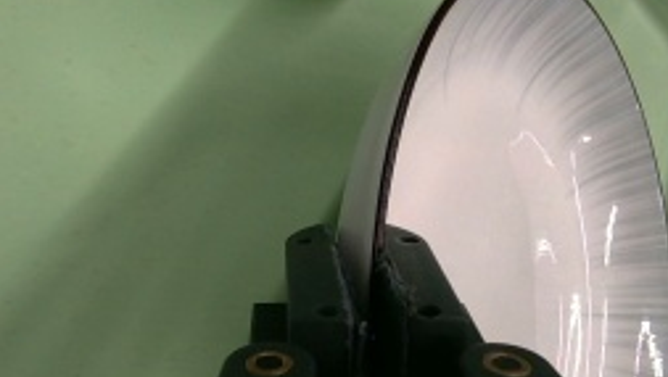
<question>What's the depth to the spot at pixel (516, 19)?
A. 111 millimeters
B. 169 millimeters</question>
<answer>B</answer>
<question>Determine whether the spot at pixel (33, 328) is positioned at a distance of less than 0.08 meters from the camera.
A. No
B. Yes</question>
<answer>A</answer>
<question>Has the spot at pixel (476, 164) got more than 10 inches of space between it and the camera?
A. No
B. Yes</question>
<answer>A</answer>
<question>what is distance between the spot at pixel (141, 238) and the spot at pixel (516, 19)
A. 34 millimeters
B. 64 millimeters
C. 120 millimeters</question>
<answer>C</answer>
